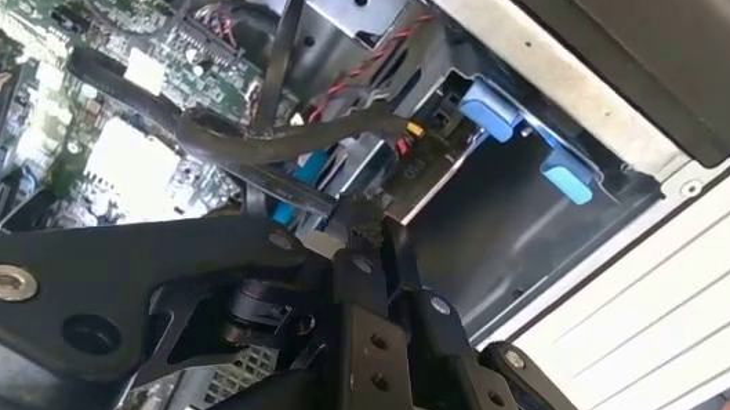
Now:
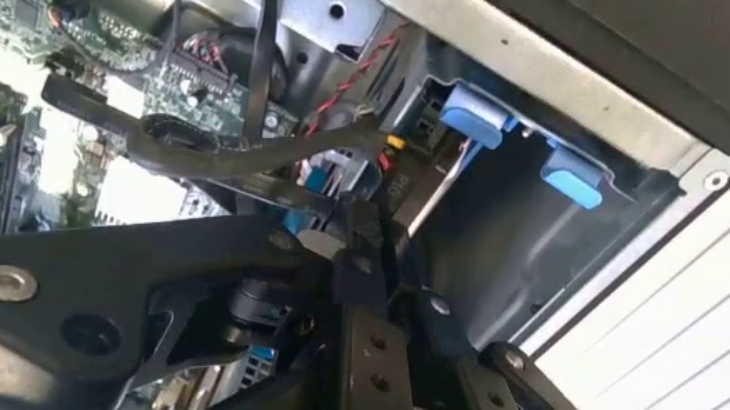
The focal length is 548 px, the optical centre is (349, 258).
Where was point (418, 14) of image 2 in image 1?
[456, 11]
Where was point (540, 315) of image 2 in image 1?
[522, 299]
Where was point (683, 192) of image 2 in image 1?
[663, 196]
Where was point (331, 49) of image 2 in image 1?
[352, 34]
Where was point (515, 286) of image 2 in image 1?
[500, 273]
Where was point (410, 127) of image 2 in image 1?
[428, 116]
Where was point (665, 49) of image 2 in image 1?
[665, 67]
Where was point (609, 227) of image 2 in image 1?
[592, 224]
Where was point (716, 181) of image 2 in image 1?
[692, 189]
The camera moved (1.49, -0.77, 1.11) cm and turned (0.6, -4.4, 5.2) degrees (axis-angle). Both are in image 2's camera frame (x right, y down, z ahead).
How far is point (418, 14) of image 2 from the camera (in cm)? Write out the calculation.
Same point in image 1: (456, 11)
Lens distortion: small
With the camera's turn undone = (456, 11) rotated by (-0.6, 4.4, -5.2) degrees = (477, 3)
Shift in x = 477 − 418 = 59 px
Pixels from centre = 477 − 349 = 128 px
Depth = (focal length × move right − pixels from centre × move ahead) / shift = (548 × 1.49 − 128 × 1.11) / 59 = (816.52 − 142.08) / 59 = 674.44 / 59 = 11.4 cm
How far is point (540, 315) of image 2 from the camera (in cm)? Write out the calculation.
Same point in image 1: (522, 299)
Lens distortion: small
With the camera's turn undone = (522, 299) rotated by (-0.6, 4.4, -5.2) degrees = (573, 288)
Shift in x = 573 − 540 = 33 px
Pixels from centre = 573 − 349 = 224 px
Depth = (focal length × move right − pixels from centre × move ahead) / shift = (548 × 1.49 − 224 × 1.11) / 33 = (816.52 − 248.64) / 33 = 567.88 / 33 = 17.2 cm
